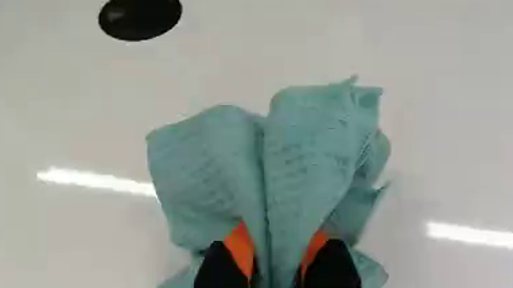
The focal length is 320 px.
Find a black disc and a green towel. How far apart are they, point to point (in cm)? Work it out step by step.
Black disc: pixel (146, 14), depth ~ 34.4 cm
Green towel: pixel (295, 171), depth ~ 15.5 cm
Difference in the image plane ~ 22.8 cm
Depth difference = 34.4 - 15.5 = 18.9 cm
Distance = sqrt(difference in the image plane**2 + depth difference**2) = sqrt(22.8**2 + 18.9**2) = 29.6 cm
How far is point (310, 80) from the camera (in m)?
0.30
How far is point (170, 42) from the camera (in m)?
0.32
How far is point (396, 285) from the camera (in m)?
0.21
